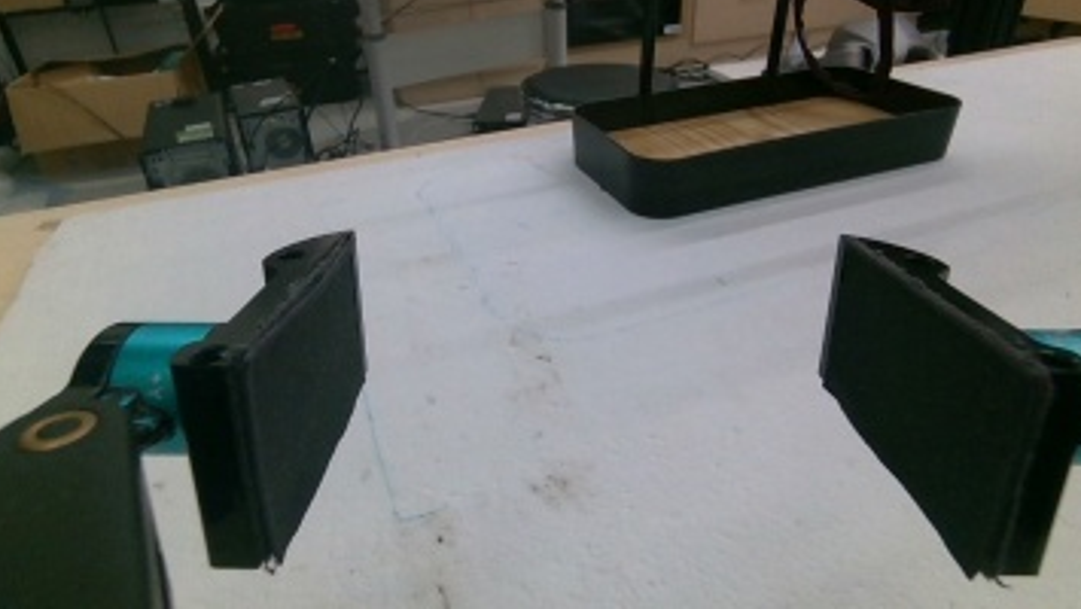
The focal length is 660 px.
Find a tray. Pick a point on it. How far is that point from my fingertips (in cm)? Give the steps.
Where the fingertips would meet: at (586, 287), depth ≈ 11.4 cm
Tray: at (771, 153), depth ≈ 33.5 cm
Ahead = object depth − fingertip depth = 33.5 − 11.4 = 22.1 cm
Right of the fingertips ≈ 11.3 cm
Down from the fingertips ≈ -5.3 cm
Total distance = √(ahead² + right² + down²) = √(22.1² + 11.3² + (-5.3)²) = 25.4 cm
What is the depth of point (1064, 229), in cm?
30.6
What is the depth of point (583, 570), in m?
0.167
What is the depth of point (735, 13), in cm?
301.2
